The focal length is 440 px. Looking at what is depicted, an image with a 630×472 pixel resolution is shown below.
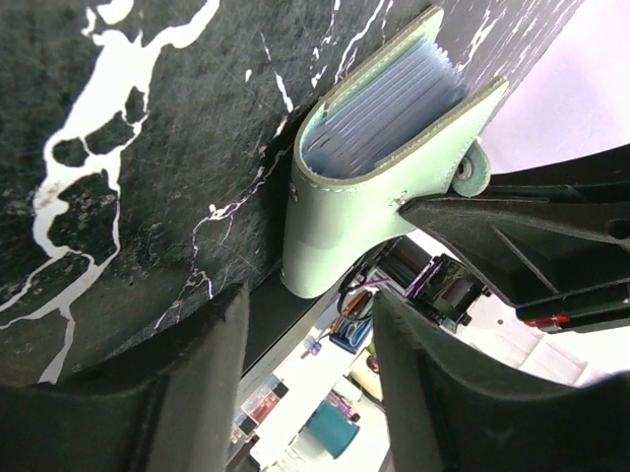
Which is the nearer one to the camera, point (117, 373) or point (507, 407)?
point (507, 407)

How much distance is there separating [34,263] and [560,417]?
78 millimetres

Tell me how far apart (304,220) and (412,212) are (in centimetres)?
6.3

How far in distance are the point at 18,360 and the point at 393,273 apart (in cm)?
56.2

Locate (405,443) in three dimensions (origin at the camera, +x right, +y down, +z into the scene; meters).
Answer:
(0.019, 0.044, 0.093)

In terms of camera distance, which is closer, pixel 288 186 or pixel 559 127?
pixel 288 186

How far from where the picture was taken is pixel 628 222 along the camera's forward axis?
0.16 meters

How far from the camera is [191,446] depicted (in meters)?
0.08

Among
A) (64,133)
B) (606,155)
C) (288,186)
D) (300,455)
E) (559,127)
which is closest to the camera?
(64,133)

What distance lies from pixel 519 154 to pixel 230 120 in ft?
2.42

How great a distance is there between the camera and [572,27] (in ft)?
2.04

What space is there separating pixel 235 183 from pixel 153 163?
34mm

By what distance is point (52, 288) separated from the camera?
0.08 metres

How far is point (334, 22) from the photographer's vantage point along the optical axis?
3.90 inches

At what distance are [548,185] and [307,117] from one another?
114 mm

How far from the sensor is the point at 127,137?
2.79 inches

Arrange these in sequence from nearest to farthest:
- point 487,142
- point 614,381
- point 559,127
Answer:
point 614,381, point 559,127, point 487,142

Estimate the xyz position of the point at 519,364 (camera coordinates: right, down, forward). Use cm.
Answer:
(24.9, 15.7, 53.0)

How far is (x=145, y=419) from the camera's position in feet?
0.20

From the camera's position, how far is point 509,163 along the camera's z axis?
74.5 centimetres

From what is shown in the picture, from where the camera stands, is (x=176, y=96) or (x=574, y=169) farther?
(x=574, y=169)

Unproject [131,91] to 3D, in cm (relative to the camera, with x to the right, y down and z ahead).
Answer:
(-2.7, -2.2, 6.5)

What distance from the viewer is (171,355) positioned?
0.09 meters
